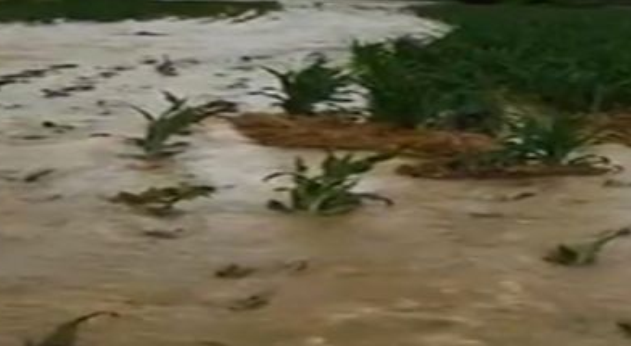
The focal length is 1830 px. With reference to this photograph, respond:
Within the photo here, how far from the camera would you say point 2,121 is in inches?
442

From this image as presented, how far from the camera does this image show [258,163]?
9081 mm

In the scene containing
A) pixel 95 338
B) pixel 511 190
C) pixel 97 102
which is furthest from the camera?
pixel 97 102

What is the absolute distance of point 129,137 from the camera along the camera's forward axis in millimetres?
10158

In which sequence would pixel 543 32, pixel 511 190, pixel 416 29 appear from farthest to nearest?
pixel 416 29, pixel 543 32, pixel 511 190

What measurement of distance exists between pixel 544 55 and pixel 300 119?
19.4 ft

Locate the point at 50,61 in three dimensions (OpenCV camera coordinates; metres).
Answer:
(-2.70, -1.13, 18.80)

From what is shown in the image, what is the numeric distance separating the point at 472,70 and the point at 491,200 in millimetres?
6875

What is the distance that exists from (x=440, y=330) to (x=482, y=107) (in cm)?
595

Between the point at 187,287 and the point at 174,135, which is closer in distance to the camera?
the point at 187,287

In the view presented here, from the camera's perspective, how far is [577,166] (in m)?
8.79

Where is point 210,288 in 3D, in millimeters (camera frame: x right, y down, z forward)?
(-322, 354, 5602)

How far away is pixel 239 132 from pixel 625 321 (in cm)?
567

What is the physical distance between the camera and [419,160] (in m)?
9.15

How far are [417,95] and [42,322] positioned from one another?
6.16 metres

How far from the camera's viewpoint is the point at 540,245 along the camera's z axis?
658cm

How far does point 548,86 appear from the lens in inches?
505

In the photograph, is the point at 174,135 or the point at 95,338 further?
the point at 174,135

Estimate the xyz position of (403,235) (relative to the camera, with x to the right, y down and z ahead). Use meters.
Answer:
(0.32, 0.23, 6.77)

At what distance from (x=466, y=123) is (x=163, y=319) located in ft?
19.3

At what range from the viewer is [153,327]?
5.00 m

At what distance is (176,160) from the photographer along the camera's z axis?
9168 millimetres

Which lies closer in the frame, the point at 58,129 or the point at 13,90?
the point at 58,129
